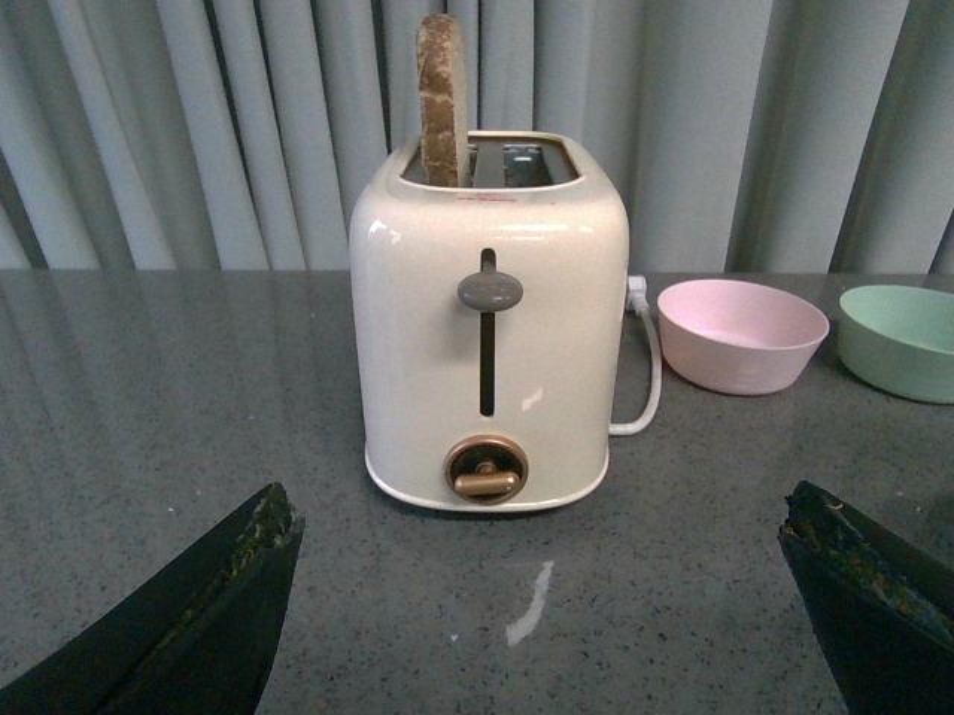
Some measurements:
To be in line with the toaster, the fingertips should slide 0.6 centimeters to the left.
